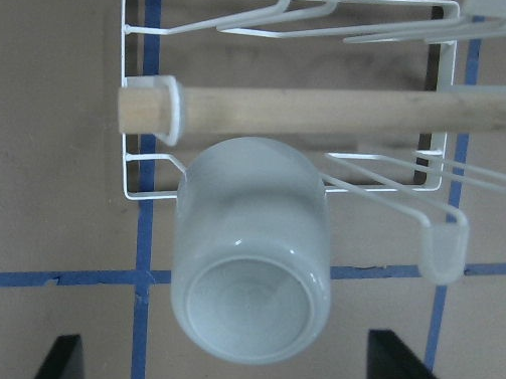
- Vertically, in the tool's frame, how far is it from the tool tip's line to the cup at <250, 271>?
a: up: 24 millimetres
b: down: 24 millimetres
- a
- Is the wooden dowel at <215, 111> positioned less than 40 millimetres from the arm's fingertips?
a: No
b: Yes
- a
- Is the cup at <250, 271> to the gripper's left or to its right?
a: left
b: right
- b
